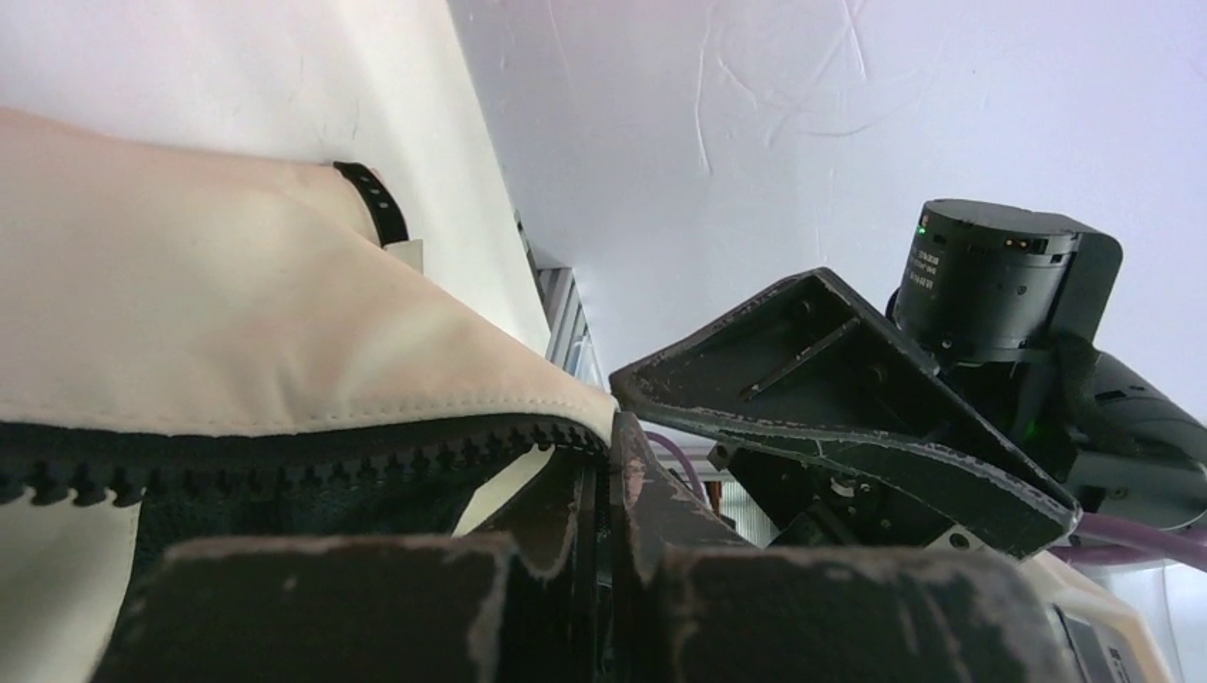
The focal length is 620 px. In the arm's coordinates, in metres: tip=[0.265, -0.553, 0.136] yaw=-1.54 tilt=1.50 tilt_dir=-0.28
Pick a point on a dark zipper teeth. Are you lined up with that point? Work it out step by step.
Dark zipper teeth: pixel (51, 475)
Spot straight below the gripper: (197, 446)
Offset right in the picture ≈ -0.067 m
Offset up in the picture ≈ -0.020 m
Picture right, in the arm's axes = (cos(yaw), sin(yaw)) = (cos(-1.54), sin(-1.54)) = (0.031, -1.000)
Picture up, in the arm's axes = (-sin(yaw), cos(yaw)) = (1.000, 0.031)
Move = offset right * picture right + offset up * picture up = -0.067 * (0.031, -1.000) + (-0.020) * (1.000, 0.031) = (-0.022, 0.066) m
Goal = tip + move = (0.265, -0.553) + (-0.022, 0.066) = (0.243, -0.487) m
Distance to move = sqrt((-0.022)^2 + 0.066^2) = 0.070 m
Lined up (within 0.02 m)? 0.070 >= 0.02, so no
